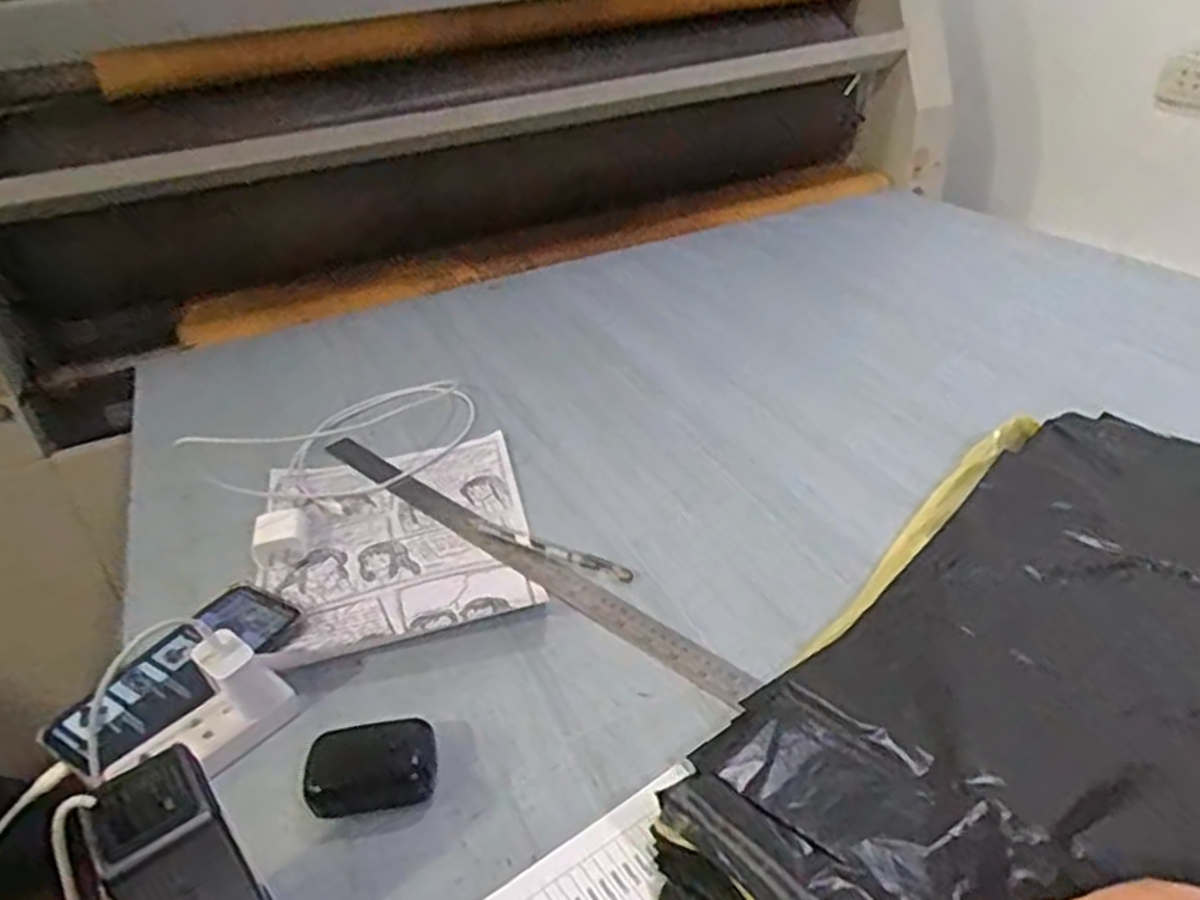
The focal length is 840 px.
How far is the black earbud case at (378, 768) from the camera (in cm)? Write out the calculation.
Edge pixels: (303, 779), (437, 756)
Physical span across the view ≈ 8.4 cm
Span in the image = √((437 − 303)² + (779 − 756)²) = 136 px
Distance = focal length × physical span ÷ span in the image = 840 × 8.4 ÷ 136 = 51.9 cm
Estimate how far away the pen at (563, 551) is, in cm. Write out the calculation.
Edge pixels: (477, 525), (634, 576)
Physical span across the view ≈ 13.8 cm
Span in the image = √((634 − 477)² + (576 − 525)²) = 165 px
Distance = focal length × physical span ÷ span in the image = 840 × 13.8 ÷ 165 = 70.3 cm
